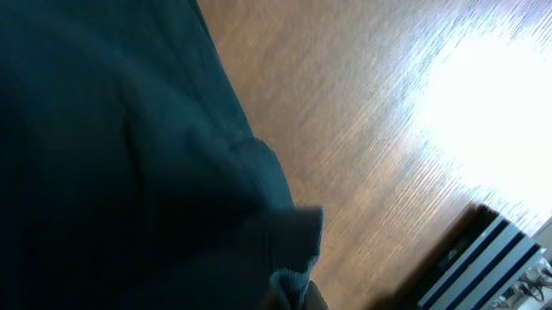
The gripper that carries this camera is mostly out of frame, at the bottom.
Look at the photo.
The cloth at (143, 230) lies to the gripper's left.
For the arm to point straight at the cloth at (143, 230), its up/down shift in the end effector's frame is 76 millimetres down.
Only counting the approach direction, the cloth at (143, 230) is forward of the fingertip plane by 148 millimetres.
